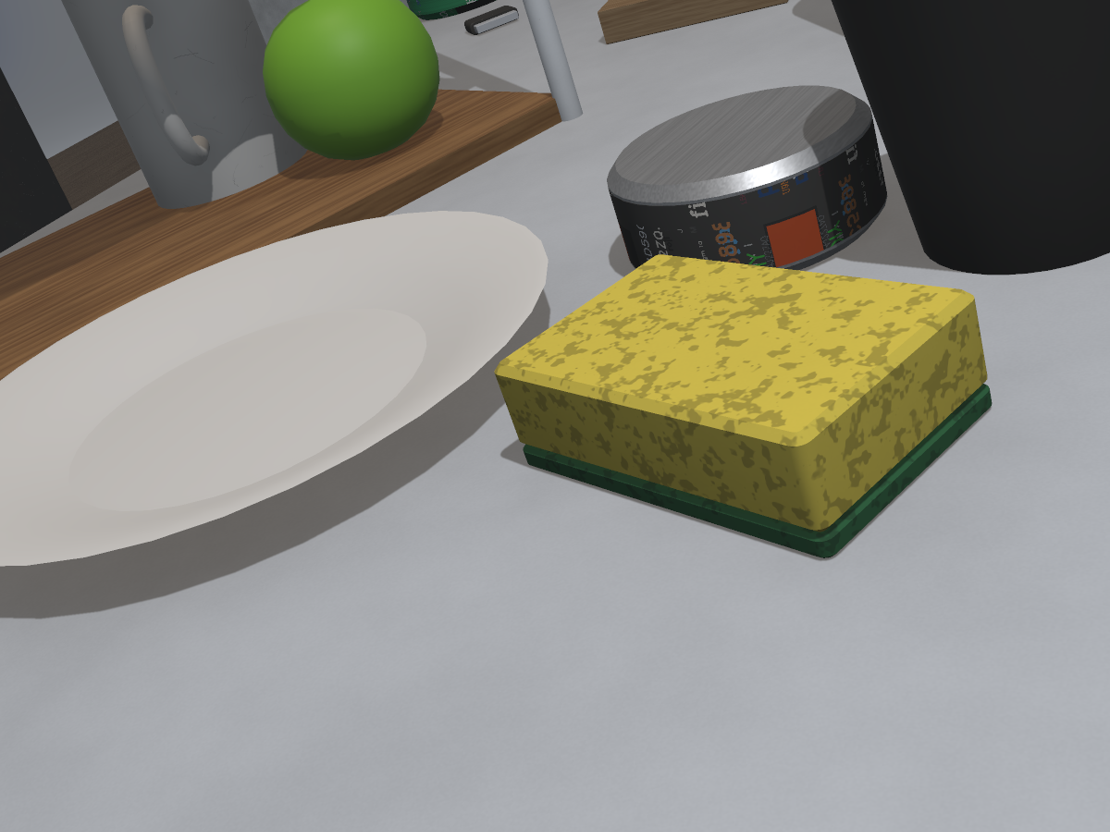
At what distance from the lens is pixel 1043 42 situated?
30.6 centimetres

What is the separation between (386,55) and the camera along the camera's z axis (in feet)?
1.867

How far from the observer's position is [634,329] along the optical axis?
1.040 feet

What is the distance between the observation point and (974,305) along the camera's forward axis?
28.4 cm

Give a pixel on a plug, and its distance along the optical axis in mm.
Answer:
(491, 19), 846 mm

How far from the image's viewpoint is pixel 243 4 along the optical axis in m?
0.625

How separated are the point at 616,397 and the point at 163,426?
0.195 m

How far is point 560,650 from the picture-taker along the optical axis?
268 mm

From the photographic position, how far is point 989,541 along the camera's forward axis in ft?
0.842

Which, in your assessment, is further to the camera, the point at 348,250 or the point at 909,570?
the point at 348,250

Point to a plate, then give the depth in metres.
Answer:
(252, 377), 0.438 metres

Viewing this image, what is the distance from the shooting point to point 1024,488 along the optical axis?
0.268m

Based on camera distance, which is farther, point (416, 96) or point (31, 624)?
point (416, 96)

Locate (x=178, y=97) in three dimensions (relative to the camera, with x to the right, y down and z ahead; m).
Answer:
(-0.176, -0.149, 0.609)

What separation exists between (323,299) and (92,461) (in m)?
0.104

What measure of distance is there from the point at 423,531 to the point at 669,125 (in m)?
0.182

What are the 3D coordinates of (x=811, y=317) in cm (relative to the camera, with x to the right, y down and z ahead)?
(5.8, -2.2, 29.4)

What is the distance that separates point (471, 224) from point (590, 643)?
0.229 m
